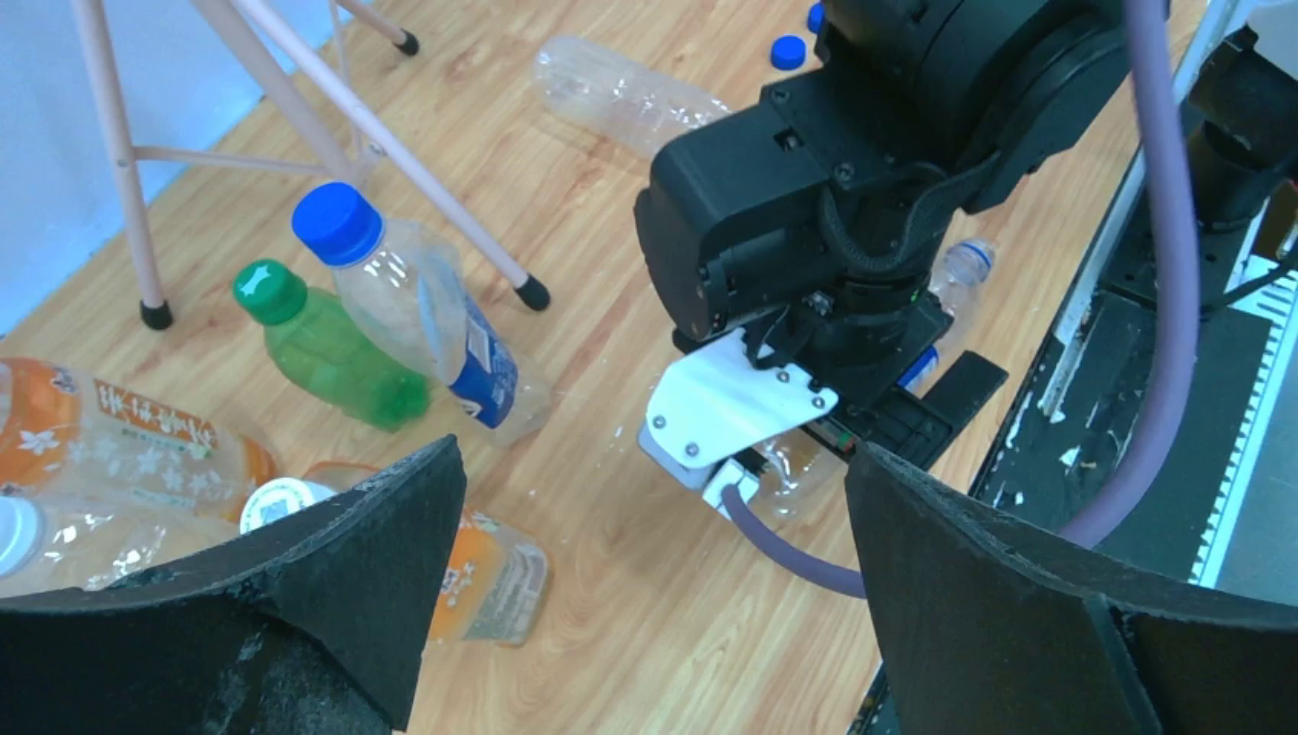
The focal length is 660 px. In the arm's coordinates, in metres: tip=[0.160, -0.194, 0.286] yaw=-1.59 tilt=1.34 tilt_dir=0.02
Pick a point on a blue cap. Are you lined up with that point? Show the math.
Blue cap: pixel (335, 218)
Spot straight below the gripper: (717, 599)
Offset right in the picture ≈ -0.134 m
Offset up in the picture ≈ 0.117 m
Picture right, in the arm's axes = (cos(yaw), sin(yaw)) = (cos(-1.59), sin(-1.59)) = (-0.019, -1.000)
Picture up, in the arm's axes = (-sin(yaw), cos(yaw)) = (1.000, -0.019)
Move = offset right × picture right + offset up × picture up = -0.134 × (-0.019, -1.000) + 0.117 × (1.000, -0.019) = (0.120, 0.132) m
Target = tip + move = (0.160, -0.194) + (0.120, 0.132) = (0.280, -0.062) m
Length of the move = √(0.120² + 0.132²) = 0.178 m
Lined up (within 0.02 m)? 0.178 ≥ 0.02, so no
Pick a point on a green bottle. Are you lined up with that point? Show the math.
Green bottle: pixel (335, 366)
Spot straight below the gripper: (717, 599)
Offset right in the picture ≈ -0.212 m
Offset up in the picture ≈ 0.118 m
Picture right, in the arm's axes = (cos(yaw), sin(yaw)) = (cos(-1.59), sin(-1.59)) = (-0.019, -1.000)
Picture up, in the arm's axes = (-sin(yaw), cos(yaw)) = (1.000, -0.019)
Move = offset right × picture right + offset up × picture up = -0.212 × (-0.019, -1.000) + 0.118 × (1.000, -0.019) = (0.122, 0.210) m
Target = tip + move = (0.160, -0.194) + (0.122, 0.210) = (0.282, 0.016) m
Length of the move = √(0.122² + 0.210²) = 0.243 m
Lined up (within 0.02 m)? 0.243 ≥ 0.02, so no
